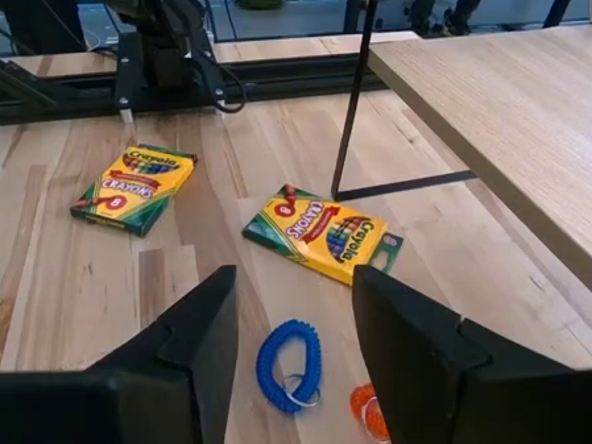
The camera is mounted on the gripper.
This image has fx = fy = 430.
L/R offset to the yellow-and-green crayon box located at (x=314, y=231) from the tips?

It's 3.2 cm right.

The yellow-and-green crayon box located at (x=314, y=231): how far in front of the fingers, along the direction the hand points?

Something like 22.4 cm.

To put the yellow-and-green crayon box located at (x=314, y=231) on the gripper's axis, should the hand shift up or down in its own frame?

It's down in the gripper's frame.

